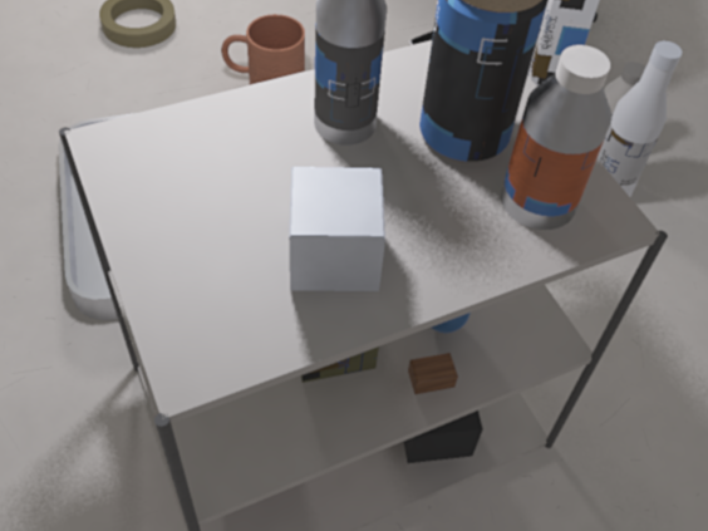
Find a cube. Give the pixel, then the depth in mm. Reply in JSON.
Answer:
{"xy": [335, 229], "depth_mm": 497}

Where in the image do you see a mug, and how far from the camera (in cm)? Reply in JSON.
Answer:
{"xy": [270, 38], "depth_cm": 115.0}

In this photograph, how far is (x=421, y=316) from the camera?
0.532 meters

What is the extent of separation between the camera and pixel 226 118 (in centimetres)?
63.0

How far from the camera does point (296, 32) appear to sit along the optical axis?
1.128 metres

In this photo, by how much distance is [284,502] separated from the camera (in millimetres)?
805

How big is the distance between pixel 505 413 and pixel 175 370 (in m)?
0.466

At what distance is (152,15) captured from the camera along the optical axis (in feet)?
4.102

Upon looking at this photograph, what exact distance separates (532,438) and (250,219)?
0.436 m

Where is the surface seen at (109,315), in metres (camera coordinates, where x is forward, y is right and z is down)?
(0.922, -0.268, 0.055)

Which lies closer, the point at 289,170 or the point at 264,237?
the point at 264,237

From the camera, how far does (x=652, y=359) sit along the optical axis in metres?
0.930

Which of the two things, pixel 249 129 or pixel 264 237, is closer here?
pixel 264 237

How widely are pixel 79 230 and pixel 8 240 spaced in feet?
0.266

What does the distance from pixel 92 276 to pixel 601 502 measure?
0.604m

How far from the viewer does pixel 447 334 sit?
2.381 feet

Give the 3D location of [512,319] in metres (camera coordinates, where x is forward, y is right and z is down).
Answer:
(0.738, 0.142, 0.048)

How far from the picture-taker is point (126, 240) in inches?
21.92
